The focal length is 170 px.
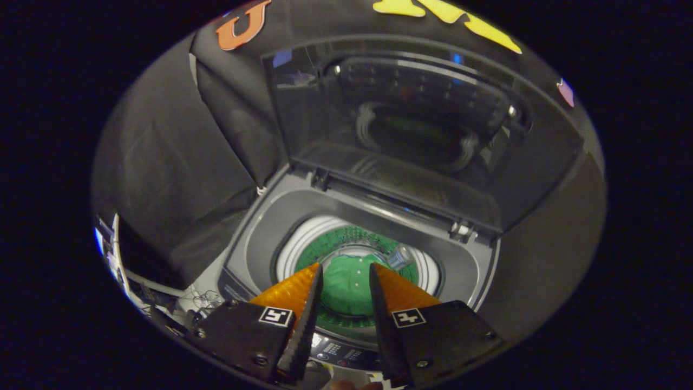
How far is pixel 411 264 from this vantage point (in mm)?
248

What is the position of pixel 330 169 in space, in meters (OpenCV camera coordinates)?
(-0.030, -0.045, 0.250)

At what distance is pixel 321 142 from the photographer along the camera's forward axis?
0.701 ft

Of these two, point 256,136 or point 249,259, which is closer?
point 249,259

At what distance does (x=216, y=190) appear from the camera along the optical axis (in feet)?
2.646

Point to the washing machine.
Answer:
(357, 255)

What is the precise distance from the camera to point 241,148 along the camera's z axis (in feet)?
2.436

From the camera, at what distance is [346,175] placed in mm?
249

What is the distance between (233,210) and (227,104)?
0.779 metres

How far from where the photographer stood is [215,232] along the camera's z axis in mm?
939

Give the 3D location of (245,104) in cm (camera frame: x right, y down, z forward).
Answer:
(-45.6, -45.8, 53.8)

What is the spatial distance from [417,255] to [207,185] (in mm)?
1072

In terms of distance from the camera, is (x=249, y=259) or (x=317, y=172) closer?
(x=249, y=259)

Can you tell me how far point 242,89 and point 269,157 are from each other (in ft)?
1.609

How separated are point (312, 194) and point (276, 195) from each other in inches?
2.25

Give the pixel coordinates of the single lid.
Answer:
[401,129]

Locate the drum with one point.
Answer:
(303, 246)

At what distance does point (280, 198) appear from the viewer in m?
0.251

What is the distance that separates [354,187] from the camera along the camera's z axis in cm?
25.6
